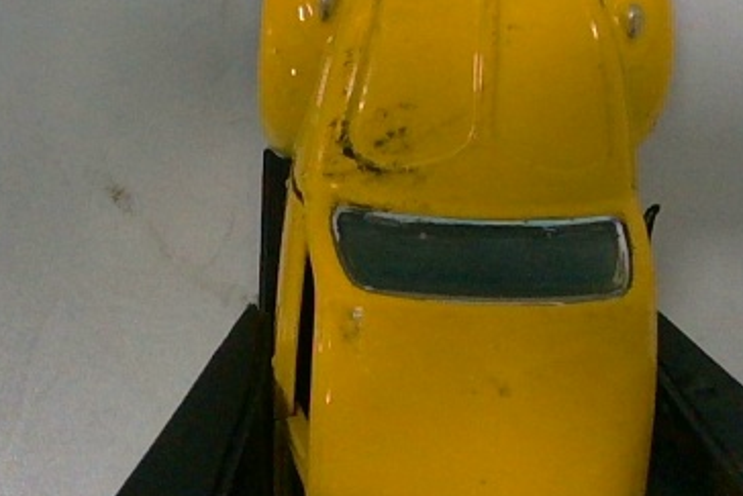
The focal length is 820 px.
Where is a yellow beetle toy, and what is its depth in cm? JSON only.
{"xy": [470, 252], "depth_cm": 7.8}
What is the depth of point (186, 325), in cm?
11.2
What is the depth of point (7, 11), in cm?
10.6
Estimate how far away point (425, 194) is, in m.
0.080
